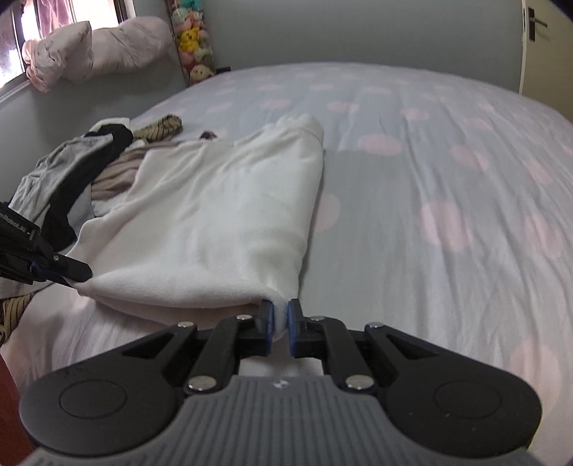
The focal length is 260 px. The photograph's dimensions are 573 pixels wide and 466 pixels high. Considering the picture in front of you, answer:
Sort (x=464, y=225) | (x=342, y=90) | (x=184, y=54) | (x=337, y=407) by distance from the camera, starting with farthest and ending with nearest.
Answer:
(x=184, y=54), (x=342, y=90), (x=464, y=225), (x=337, y=407)

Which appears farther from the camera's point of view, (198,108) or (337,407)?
(198,108)

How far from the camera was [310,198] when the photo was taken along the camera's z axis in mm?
242

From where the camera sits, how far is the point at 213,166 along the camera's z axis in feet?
0.93

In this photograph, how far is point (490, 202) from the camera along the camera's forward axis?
249 mm

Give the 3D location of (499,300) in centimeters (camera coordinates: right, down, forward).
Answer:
(18.4, 4.9, 16.6)

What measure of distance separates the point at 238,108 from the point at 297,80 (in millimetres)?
288

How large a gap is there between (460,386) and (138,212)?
0.26m

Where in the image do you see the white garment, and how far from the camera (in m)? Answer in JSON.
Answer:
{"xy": [222, 222], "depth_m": 0.209}

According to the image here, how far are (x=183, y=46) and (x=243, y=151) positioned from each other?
1.99 m

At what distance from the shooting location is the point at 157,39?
1.25 m

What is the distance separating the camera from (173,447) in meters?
0.04

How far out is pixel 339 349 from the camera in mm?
73

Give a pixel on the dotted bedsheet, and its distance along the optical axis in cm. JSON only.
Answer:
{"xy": [430, 179], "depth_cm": 28.8}

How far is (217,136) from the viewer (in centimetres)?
43.0

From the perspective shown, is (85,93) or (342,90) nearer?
(342,90)

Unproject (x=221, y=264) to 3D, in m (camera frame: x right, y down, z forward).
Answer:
(-0.041, 0.015, 0.177)

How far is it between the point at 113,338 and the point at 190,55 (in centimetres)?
214.7

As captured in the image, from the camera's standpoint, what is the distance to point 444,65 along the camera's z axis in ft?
4.03
